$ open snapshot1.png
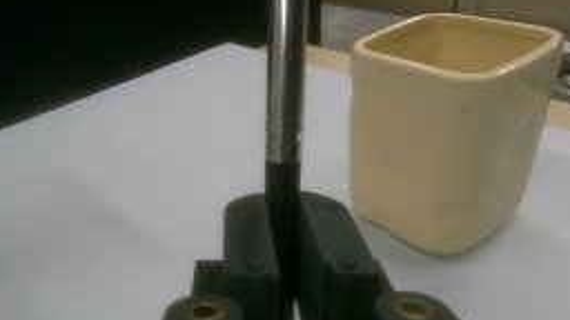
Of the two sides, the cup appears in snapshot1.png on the right.
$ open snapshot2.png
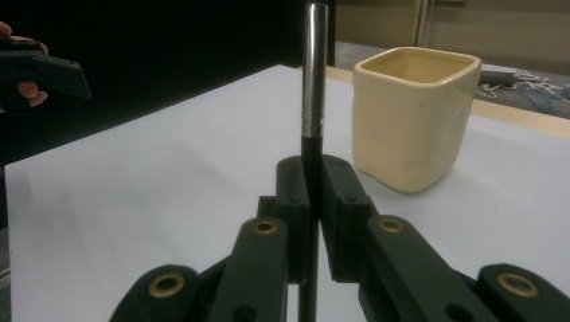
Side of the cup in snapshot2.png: right.
